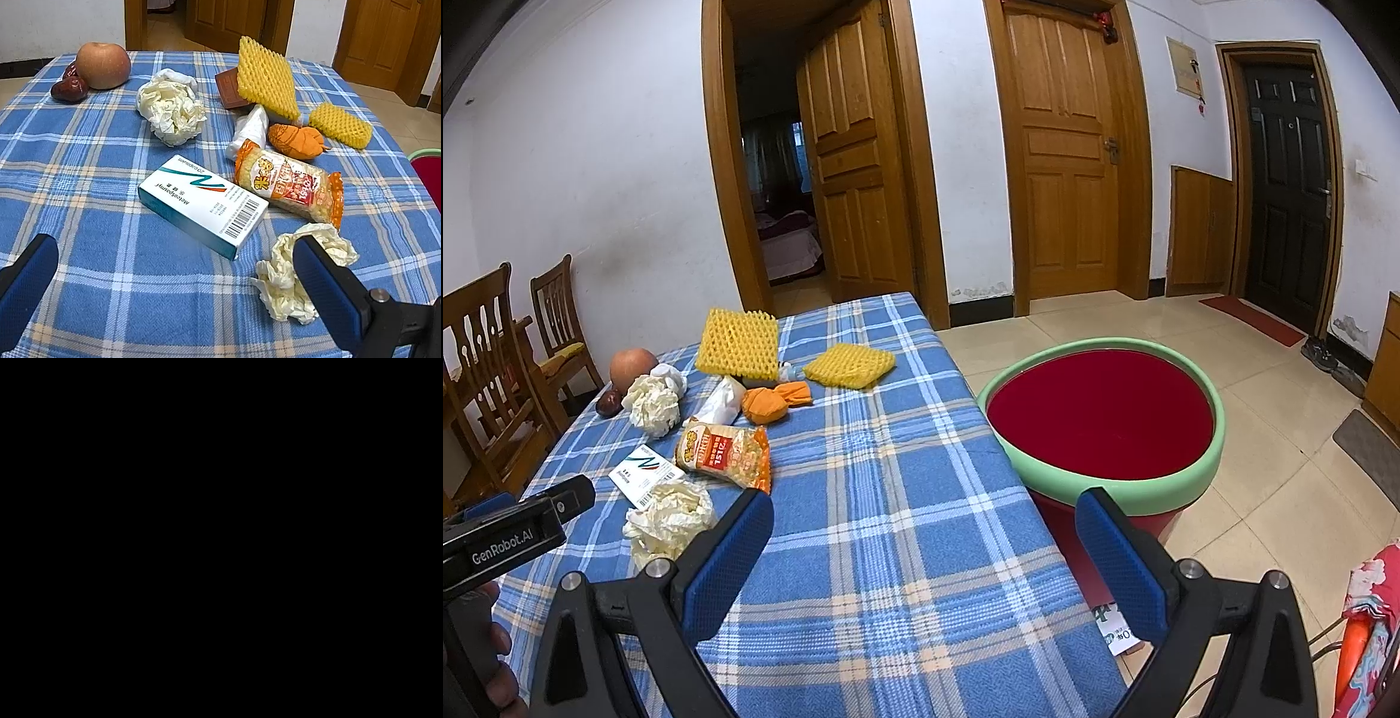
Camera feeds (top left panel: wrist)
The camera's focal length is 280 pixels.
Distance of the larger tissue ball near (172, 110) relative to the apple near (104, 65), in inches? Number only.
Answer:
5.7
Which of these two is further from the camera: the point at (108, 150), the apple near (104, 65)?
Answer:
apple near (104, 65)
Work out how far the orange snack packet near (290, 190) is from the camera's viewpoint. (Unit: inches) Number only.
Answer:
8.7
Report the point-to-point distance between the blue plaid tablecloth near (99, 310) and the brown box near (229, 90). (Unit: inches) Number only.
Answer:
10.5
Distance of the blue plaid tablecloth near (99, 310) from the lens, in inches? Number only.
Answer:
5.9
